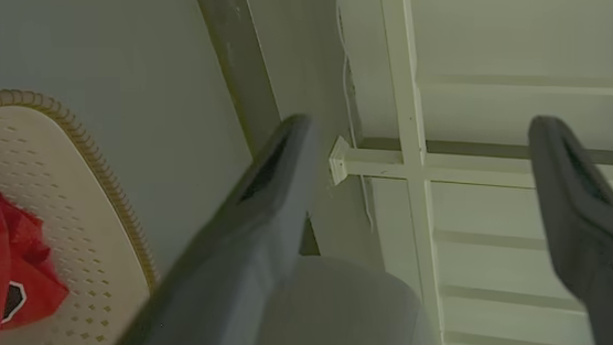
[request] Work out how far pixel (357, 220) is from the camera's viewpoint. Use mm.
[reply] Around 1242 mm
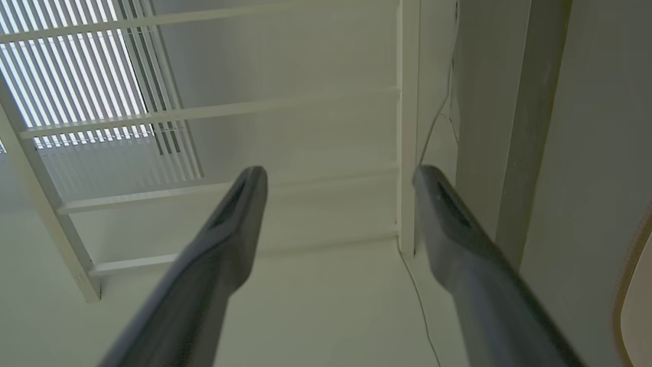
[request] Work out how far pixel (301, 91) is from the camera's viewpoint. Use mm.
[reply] Around 1017 mm
